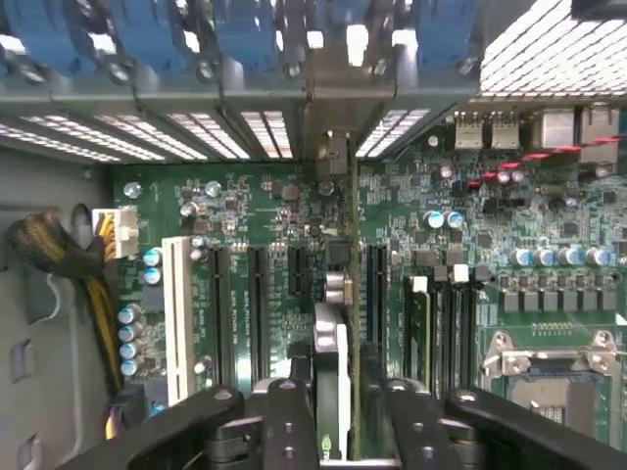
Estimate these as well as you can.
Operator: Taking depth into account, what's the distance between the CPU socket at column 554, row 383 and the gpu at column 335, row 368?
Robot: Around 15 centimeters
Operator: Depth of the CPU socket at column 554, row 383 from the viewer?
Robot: Around 20 centimeters
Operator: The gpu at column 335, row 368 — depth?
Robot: Around 13 centimeters
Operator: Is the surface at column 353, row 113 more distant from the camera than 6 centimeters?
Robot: Yes
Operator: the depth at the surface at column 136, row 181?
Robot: Around 20 centimeters
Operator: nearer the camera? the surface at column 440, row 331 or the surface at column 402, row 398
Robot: The surface at column 402, row 398
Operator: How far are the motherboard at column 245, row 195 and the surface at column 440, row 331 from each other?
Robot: Around 12 centimeters
